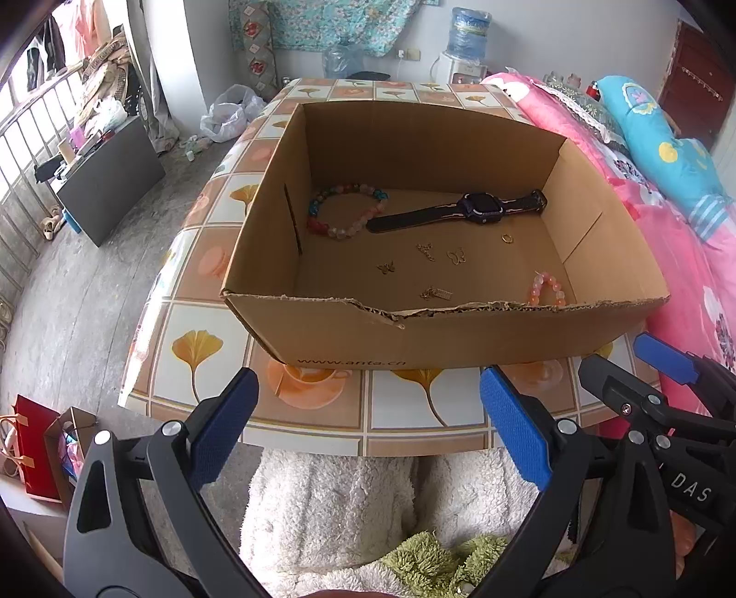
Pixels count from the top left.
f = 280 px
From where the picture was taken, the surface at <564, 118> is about 437 mm away.
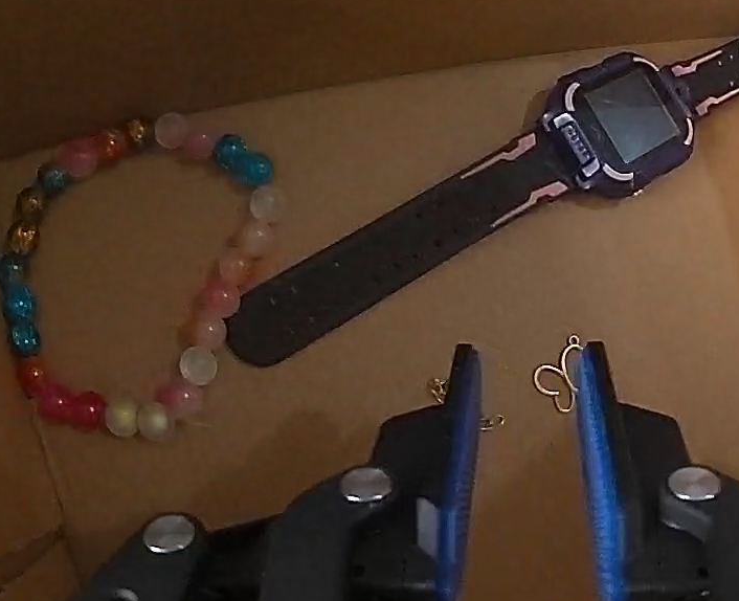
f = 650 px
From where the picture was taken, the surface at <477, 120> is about 191 mm away.
